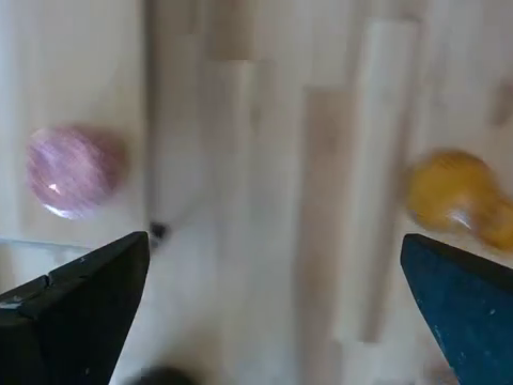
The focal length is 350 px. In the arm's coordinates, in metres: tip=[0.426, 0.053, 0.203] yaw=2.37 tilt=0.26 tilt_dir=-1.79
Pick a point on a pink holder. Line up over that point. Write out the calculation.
Pink holder: at (72, 170)
Going straight down, the gripper lands at: (290, 188)
Offset right in the image ≈ -0.140 m
Offset up in the image ≈ 0.022 m
Image right, in the arm's axes = (cos(yaw), sin(yaw)) = (cos(2.37), sin(2.37)) = (-0.717, 0.697)
Image up, in the arm's axes = (-sin(yaw), cos(yaw)) = (-0.697, -0.717)
Move = offset right × image right + offset up × image up = -0.140 × (-0.717, 0.697) + 0.022 × (-0.697, -0.717) = (0.085, -0.113) m
Target = tip + move = (0.426, 0.053) + (0.085, -0.113) = (0.511, -0.060) m
Distance to move = √(0.085² + (-0.113)²) = 0.141 m
Lined up before the move (within 0.02 m)? 0.141 ≥ 0.02, so no
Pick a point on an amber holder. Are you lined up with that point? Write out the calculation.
Amber holder: at (463, 201)
Going straight down, the gripper lands at: (290, 188)
Offset right in the image ≈ 0.120 m
Offset up in the image ≈ -0.003 m
Image right, in the arm's axes = (cos(yaw), sin(yaw)) = (cos(2.37), sin(2.37)) = (-0.717, 0.697)
Image up, in the arm's axes = (-sin(yaw), cos(yaw)) = (-0.697, -0.717)
Move = offset right × image right + offset up × image up = 0.120 × (-0.717, 0.697) + (-0.003) × (-0.697, -0.717) = (-0.084, 0.086) m
Target = tip + move = (0.426, 0.053) + (-0.084, 0.086) = (0.342, 0.139) m
Distance to move = √((-0.084)² + 0.086²) = 0.120 m
Lined up (within 0.02 m)? 0.120 ≥ 0.02, so no
